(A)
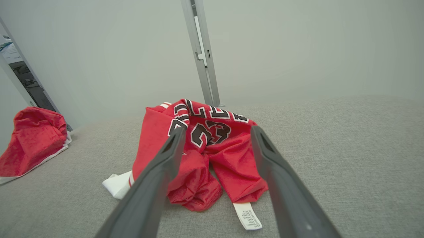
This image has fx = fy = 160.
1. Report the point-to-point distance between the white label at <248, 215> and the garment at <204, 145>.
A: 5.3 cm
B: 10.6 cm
B
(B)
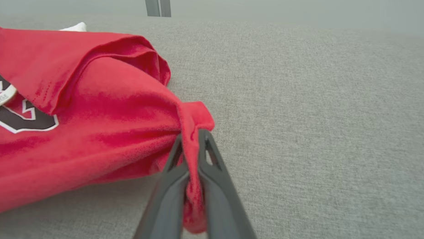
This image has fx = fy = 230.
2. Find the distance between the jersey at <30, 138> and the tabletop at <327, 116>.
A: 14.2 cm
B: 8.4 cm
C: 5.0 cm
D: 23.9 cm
D
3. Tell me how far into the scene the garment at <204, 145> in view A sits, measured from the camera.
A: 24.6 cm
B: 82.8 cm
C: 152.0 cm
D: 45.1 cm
A
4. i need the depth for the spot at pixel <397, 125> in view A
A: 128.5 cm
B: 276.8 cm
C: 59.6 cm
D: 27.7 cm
D
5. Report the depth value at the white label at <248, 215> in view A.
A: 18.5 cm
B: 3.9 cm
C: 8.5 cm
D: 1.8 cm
A
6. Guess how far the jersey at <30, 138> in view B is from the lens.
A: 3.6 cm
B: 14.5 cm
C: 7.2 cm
B
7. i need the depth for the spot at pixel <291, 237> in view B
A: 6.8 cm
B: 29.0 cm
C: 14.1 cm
C
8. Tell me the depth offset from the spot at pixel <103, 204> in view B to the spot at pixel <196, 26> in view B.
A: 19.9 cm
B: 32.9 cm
A
